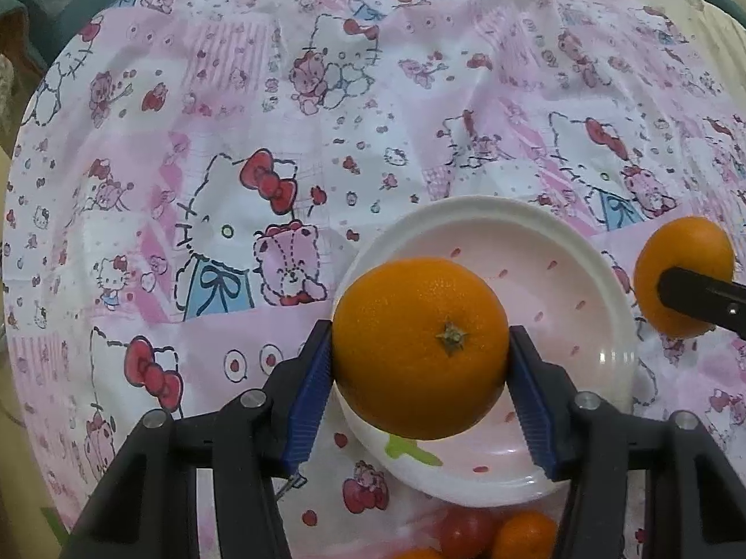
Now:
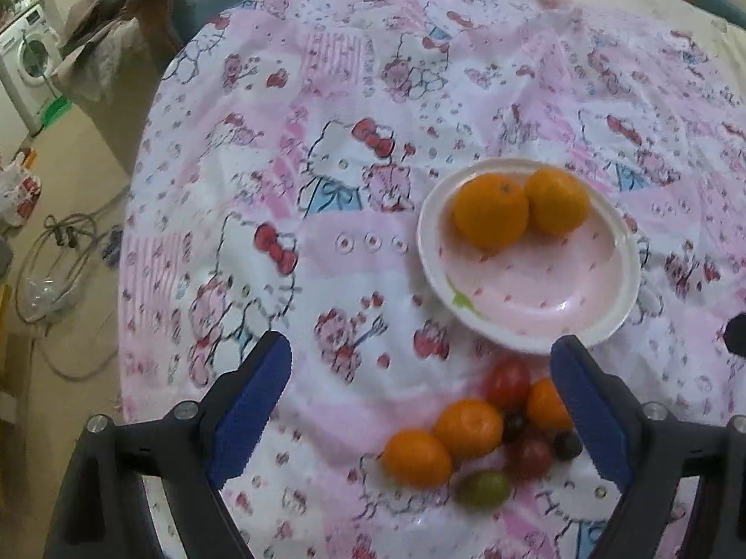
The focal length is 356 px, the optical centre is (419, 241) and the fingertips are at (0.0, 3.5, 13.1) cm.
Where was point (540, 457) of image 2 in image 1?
out of view
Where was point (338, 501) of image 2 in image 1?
out of view
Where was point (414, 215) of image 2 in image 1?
[326, 309]
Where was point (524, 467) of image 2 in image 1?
out of view
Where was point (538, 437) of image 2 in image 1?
out of view
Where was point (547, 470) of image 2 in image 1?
out of view
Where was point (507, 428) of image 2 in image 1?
out of view
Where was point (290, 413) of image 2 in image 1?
out of view
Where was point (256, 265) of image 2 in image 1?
[133, 403]
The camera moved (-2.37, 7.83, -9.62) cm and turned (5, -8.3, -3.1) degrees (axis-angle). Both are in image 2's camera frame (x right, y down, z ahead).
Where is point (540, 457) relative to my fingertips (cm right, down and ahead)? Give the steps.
Same point in image 1: out of view, so can't triangulate
Estimated depth ≈ 19.3 cm
Right of the camera ≈ 8.0 cm
Down from the camera ≈ 14.2 cm
From the fingertips = (right, down, depth) - fingertips = (8.0, 14.2, 19.3) - (0.0, 3.5, 13.1) = (8.0, 10.7, 6.2) cm
Between the fingers? no
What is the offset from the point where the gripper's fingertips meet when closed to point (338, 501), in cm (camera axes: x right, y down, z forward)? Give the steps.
Same point in image 1: out of view, so can't triangulate
Estimated depth ≈ 17.4 cm
Right of the camera ≈ -5.0 cm
Down from the camera ≈ 16.3 cm
From the fingertips = (right, down, depth) - fingertips = (-5.0, 16.3, 17.4) - (0.0, 3.5, 13.1) = (-5.0, 12.8, 4.3) cm
Between the fingers? no
